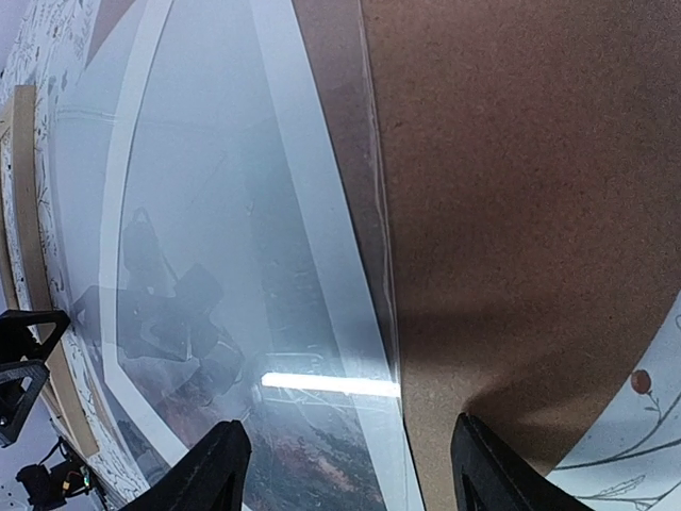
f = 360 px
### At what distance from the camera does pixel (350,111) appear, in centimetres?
9.5

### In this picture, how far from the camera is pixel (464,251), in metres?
0.087

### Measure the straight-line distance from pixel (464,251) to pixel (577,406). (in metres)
0.054

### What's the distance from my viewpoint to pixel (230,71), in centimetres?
11.4

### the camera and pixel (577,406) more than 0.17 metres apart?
No

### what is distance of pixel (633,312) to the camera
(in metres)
0.068

